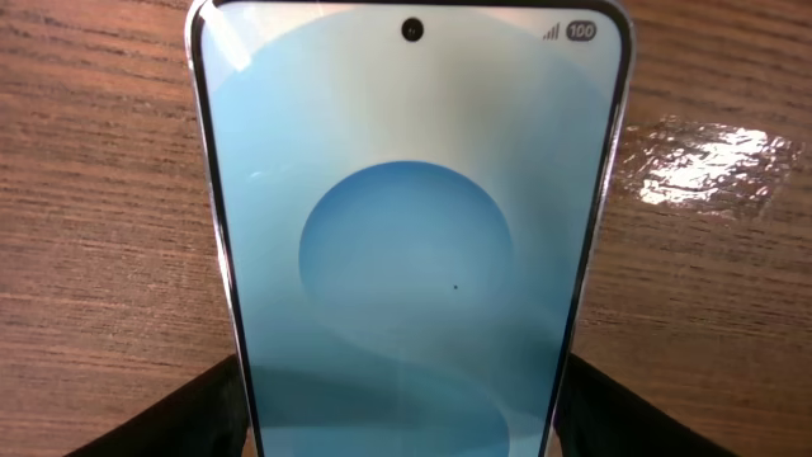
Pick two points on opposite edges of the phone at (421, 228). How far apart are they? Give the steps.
Physical size ≈ 6.6 cm
Edge pixels: (216, 228), (594, 228)
Apparent size = 594 - 216 = 378 px
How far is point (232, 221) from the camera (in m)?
0.069
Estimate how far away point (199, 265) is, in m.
0.087
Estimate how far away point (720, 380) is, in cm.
10.6
